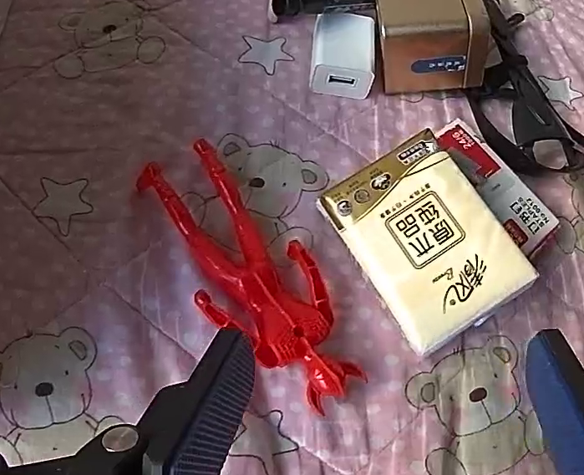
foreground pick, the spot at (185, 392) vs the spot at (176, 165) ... spot at (185, 392)
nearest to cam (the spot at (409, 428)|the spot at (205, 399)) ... spot at (205, 399)
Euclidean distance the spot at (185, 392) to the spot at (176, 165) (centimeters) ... 14.6
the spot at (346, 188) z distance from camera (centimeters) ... 20.1
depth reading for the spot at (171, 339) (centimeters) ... 19.2
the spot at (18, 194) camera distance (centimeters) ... 21.1
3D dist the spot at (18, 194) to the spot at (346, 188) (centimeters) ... 14.8
